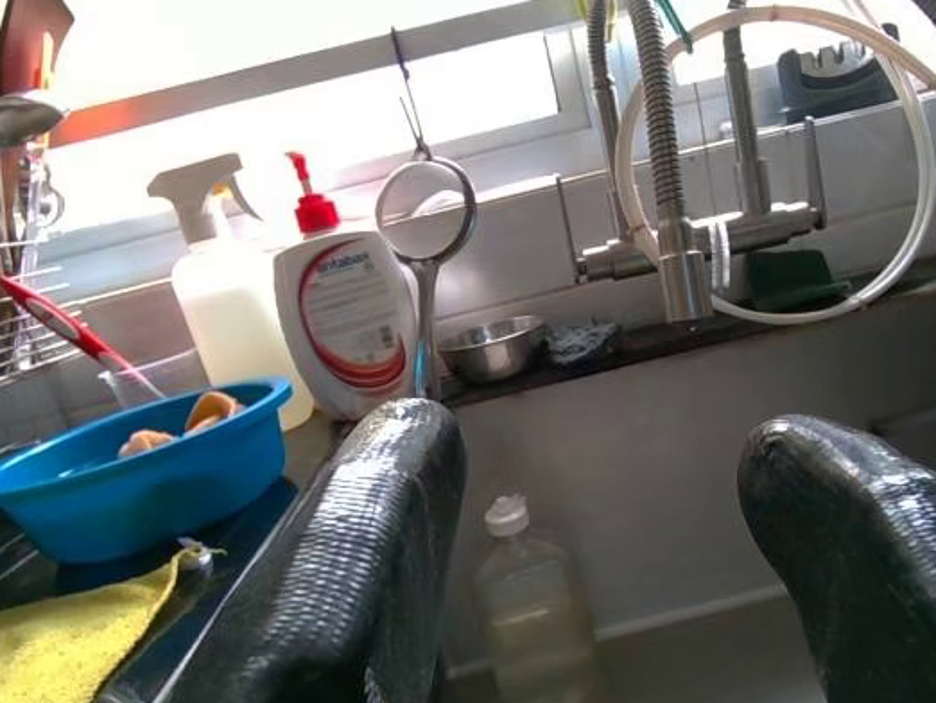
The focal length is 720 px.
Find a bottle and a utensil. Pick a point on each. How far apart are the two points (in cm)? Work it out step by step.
Bottle: pixel (540, 639), depth ≈ 50.5 cm
Utensil: pixel (492, 352), depth ≈ 52.0 cm
Offset in the image plane ≈ 20.6 cm
Depth offset = 52.0 − 50.5 = 1.5 cm
Straight-line distance = √(offset in the image plane² + depth offset²) = √(20.6² + 1.5²) = 20.7 cm
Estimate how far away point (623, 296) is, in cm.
55.2
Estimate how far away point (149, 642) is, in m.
0.276
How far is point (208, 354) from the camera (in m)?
0.531
